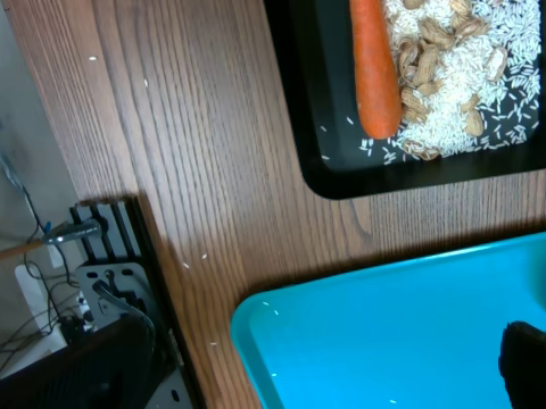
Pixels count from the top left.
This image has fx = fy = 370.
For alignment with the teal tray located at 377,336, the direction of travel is right.
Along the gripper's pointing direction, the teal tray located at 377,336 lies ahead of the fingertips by 19.1 centimeters.
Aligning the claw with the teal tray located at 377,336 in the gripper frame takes 4.9 centimeters right and 19.6 centimeters down.
